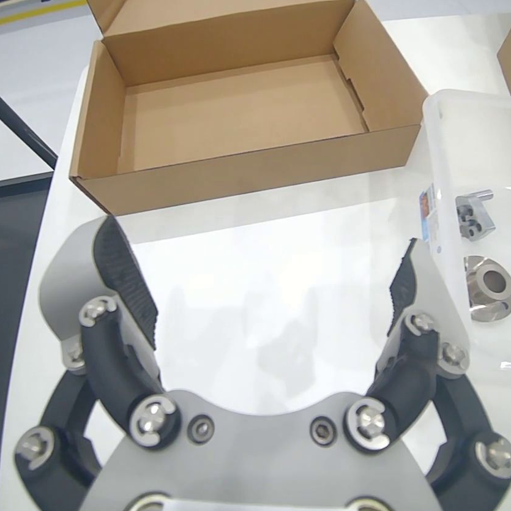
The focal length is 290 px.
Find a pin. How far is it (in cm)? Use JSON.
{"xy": [474, 215], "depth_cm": 25.8}
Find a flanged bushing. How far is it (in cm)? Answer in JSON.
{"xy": [491, 286], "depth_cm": 23.8}
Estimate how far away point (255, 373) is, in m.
0.229
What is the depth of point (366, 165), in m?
0.286
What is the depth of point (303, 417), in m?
0.062
